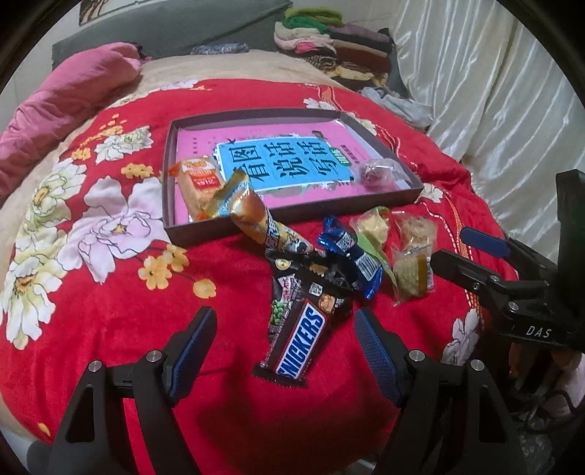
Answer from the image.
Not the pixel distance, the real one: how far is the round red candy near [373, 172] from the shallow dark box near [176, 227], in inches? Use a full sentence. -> The actual distance between the round red candy near [373, 172] and the shallow dark box near [176, 227] is close to 8.7 in.
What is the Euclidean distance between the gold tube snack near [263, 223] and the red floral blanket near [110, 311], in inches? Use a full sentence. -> The segment joining the gold tube snack near [263, 223] and the red floral blanket near [110, 311] has a length of 5.6 in.
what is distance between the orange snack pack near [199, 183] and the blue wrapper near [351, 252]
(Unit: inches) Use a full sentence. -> A straight line from the orange snack pack near [199, 183] to the blue wrapper near [351, 252] would be 5.8 in long.
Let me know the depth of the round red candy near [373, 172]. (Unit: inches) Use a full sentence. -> Along the camera's viewing axis, the round red candy near [373, 172] is 9.7 in out.
